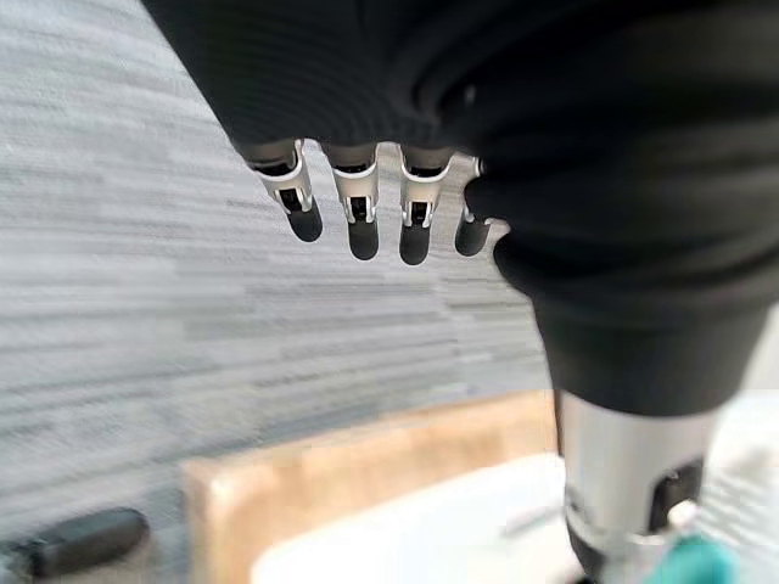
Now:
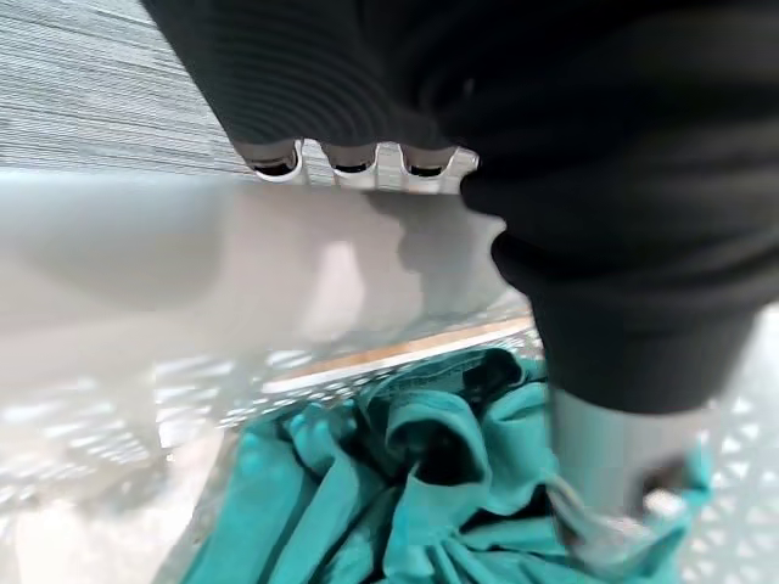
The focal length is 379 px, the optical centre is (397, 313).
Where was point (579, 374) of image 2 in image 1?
on the gripper
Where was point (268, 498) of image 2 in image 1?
out of view
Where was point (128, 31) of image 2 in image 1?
hidden
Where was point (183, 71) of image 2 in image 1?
hidden
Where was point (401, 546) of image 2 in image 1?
out of view
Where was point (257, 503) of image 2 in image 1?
out of view
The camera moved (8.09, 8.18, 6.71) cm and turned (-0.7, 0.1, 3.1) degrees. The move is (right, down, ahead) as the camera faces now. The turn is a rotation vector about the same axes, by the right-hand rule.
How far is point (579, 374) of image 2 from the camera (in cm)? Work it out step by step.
Same point in image 1: it moves with the camera, so can't triangulate
Depth by eye ≈ 7.2 cm
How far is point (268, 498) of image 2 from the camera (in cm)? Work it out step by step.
Same point in image 1: out of view, so can't triangulate
Depth by eye ≈ 13.2 cm
